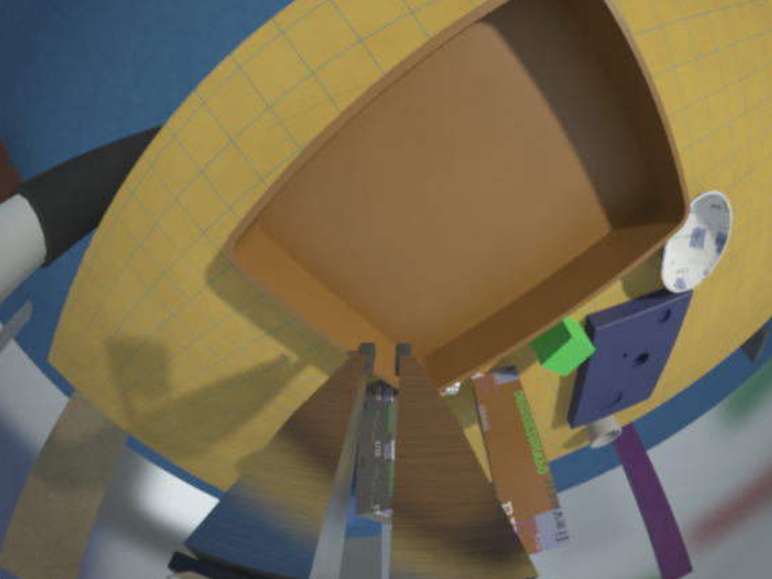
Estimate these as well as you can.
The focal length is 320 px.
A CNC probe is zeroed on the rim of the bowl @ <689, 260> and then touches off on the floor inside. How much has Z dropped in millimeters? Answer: 22
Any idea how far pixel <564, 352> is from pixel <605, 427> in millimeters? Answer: 230
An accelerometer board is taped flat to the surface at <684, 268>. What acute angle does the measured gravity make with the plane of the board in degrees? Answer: 55
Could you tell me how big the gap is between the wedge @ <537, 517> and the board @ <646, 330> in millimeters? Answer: 68
